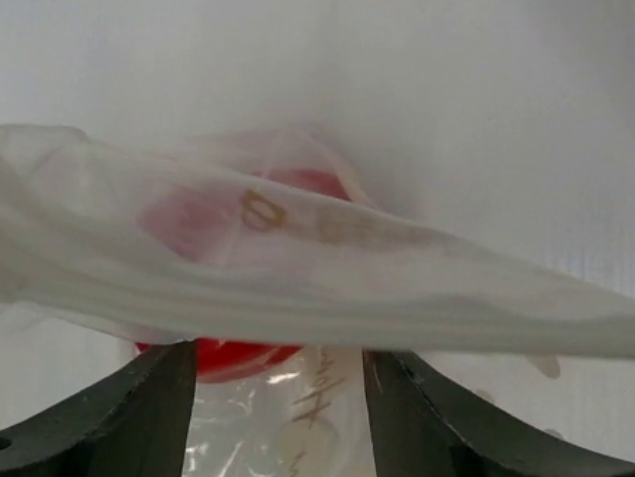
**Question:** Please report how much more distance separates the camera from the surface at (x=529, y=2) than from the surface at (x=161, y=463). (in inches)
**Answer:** approximately 5.3 inches

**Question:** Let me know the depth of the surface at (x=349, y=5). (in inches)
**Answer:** approximately 10.1 inches

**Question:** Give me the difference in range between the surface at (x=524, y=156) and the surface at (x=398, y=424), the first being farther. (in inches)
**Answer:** approximately 5.1 inches

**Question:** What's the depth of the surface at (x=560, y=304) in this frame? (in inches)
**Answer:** approximately 8.9 inches

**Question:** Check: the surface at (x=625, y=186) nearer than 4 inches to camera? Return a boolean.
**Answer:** false

